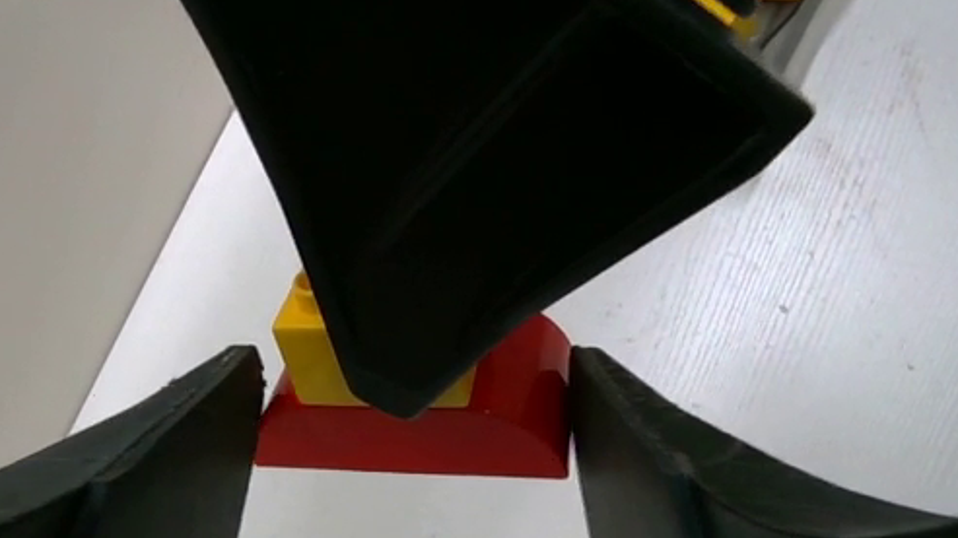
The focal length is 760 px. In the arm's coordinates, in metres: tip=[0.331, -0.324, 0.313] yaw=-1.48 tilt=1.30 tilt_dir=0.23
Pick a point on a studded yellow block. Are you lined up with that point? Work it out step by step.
Studded yellow block: pixel (300, 329)
Where the gripper would land if it went straight down: (411, 363)
Error right in the image ≈ -0.002 m
Error up in the image ≈ -0.002 m
Image right, in the arm's axes = (cos(yaw), sin(yaw)) = (cos(-1.48), sin(-1.48)) = (0.091, -0.996)
Image up, in the arm's axes = (-sin(yaw), cos(yaw)) = (0.996, 0.091)
Move = error right × image right + error up × image up = -0.002 × (0.091, -0.996) + (-0.002) × (0.996, 0.091) = (-0.002, 0.002) m
Goal = tip + move = (0.331, -0.324) + (-0.002, 0.002) = (0.329, -0.322) m
Length of the move = √((-0.002)² + 0.002²) = 0.003 m
Lined up (within 0.02 m)? 0.003 < 0.02, so yes
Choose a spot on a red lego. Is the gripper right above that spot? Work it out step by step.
Red lego: pixel (510, 434)
Where the gripper would land if it went straight down: (411, 363)
Error right in the image ≈ 0.020 m
Error up in the image ≈ -0.016 m
Image right, in the arm's axes = (cos(yaw), sin(yaw)) = (cos(-1.48), sin(-1.48)) = (0.091, -0.996)
Image up, in the arm's axes = (-sin(yaw), cos(yaw)) = (0.996, 0.091)
Move = error right × image right + error up × image up = 0.020 × (0.091, -0.996) + (-0.016) × (0.996, 0.091) = (-0.014, -0.021) m
Goal = tip + move = (0.331, -0.324) + (-0.014, -0.021) = (0.317, -0.345) m
Length of the move = √((-0.014)² + (-0.021)²) = 0.025 m
Lined up (within 0.02 m)? 0.025 ≥ 0.02, so no
